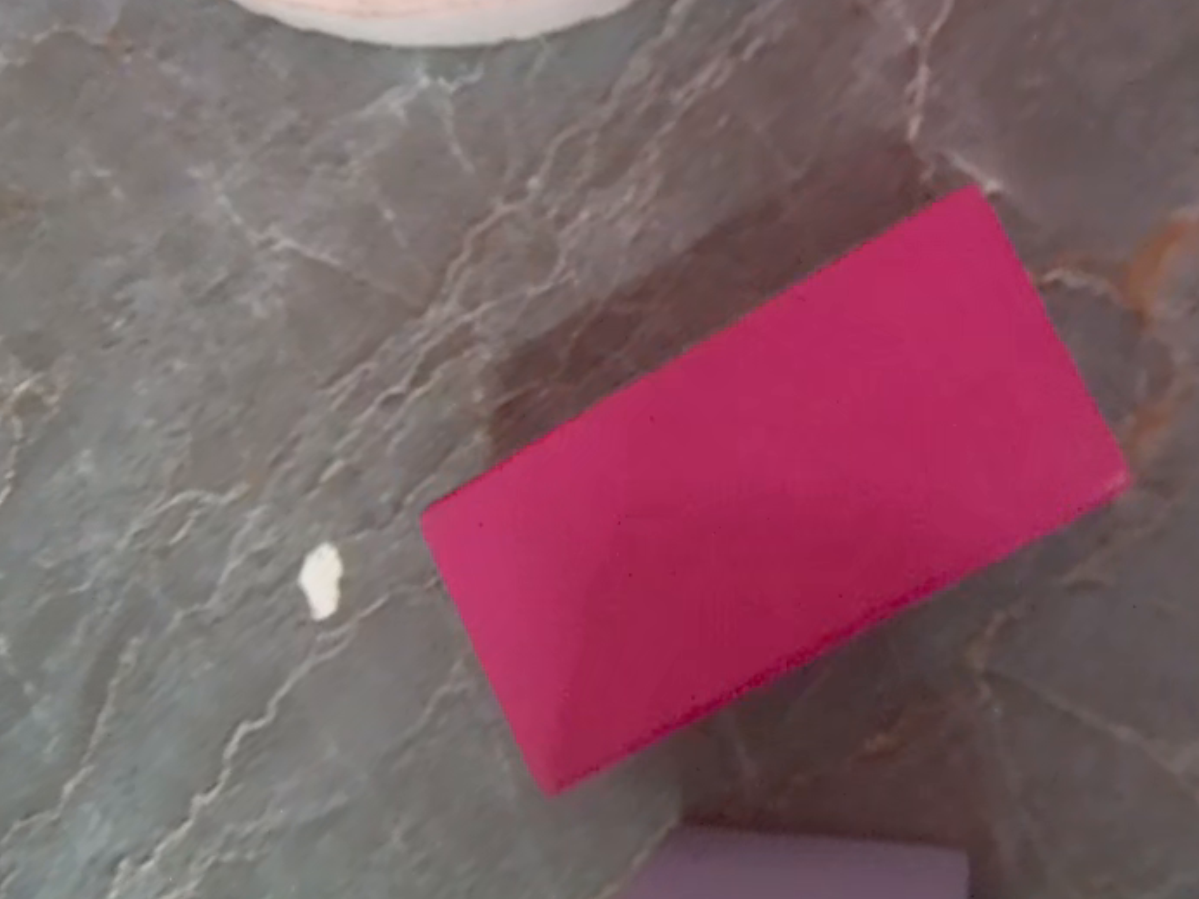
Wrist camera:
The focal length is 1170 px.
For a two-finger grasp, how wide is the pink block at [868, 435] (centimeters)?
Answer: 2.8
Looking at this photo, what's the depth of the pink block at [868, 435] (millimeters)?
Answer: 103
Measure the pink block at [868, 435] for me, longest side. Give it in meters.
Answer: 0.059
